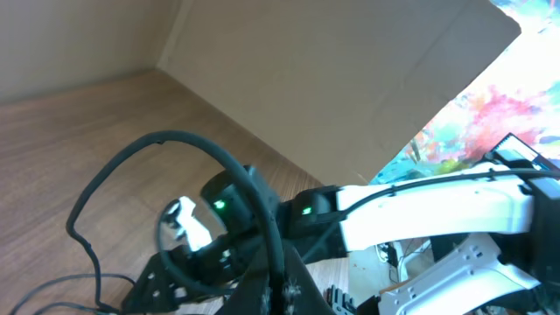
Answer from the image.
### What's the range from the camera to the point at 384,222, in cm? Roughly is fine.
30 cm

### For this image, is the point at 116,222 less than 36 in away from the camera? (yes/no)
yes

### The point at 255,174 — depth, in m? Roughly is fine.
0.32 m

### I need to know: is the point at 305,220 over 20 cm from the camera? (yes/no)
yes

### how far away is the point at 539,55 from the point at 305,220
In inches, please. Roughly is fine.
90 in

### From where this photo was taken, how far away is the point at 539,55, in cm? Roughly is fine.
177 cm

